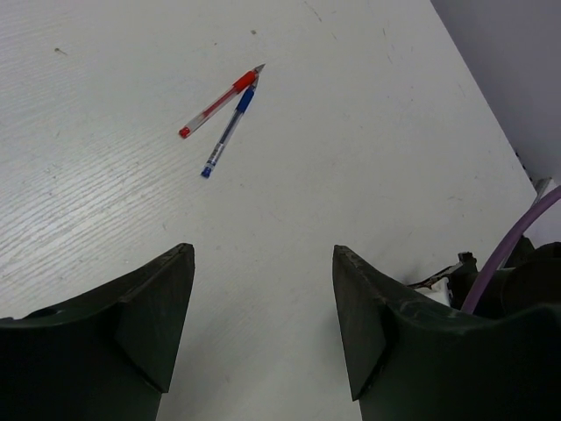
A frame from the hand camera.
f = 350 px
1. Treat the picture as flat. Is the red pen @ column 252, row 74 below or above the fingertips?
above
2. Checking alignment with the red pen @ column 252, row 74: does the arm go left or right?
left
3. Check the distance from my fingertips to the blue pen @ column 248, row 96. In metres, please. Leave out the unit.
0.270
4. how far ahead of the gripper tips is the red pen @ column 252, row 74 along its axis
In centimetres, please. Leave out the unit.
27.8
